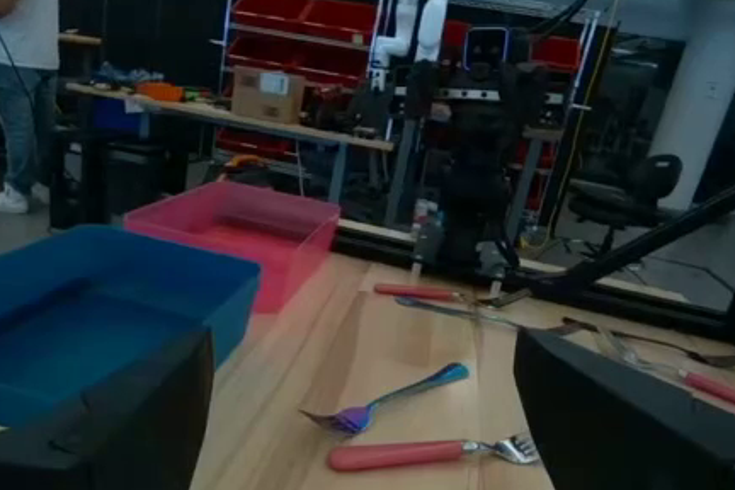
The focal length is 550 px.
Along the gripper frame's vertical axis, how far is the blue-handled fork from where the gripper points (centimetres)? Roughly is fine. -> Down by 19 centimetres
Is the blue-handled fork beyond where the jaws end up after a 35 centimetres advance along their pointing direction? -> No
